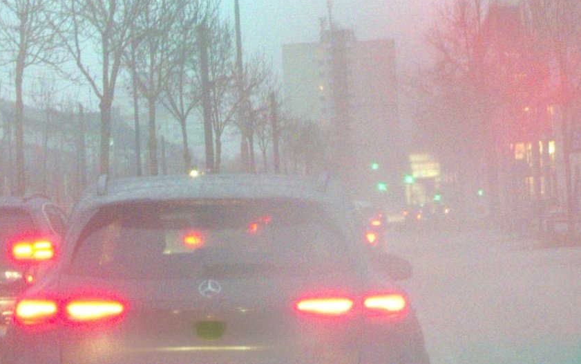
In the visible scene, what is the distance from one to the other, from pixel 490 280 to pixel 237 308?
1.01 m

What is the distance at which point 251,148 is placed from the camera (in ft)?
30.8

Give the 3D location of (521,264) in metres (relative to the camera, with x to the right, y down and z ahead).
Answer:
(0.91, 0.32, 9.30)

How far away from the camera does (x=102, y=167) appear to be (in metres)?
9.33

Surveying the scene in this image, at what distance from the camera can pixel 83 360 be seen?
30.7 ft

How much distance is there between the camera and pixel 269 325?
9336 millimetres

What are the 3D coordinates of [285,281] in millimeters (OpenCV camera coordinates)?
(-20, 394, 9365)

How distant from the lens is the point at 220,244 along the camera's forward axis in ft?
30.6

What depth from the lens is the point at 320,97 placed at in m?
9.38

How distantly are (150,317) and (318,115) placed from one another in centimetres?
104

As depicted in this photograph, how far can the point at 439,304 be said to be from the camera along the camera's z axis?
9345 mm

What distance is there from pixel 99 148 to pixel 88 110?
0.17 meters

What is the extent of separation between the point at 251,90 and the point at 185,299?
0.86m

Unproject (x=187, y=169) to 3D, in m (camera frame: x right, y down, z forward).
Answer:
(-0.41, -0.05, 9.38)

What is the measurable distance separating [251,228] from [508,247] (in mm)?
1018

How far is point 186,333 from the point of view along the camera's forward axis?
369 inches

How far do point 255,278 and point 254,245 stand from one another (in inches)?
5.3

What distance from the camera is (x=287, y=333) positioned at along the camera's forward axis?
30.6ft
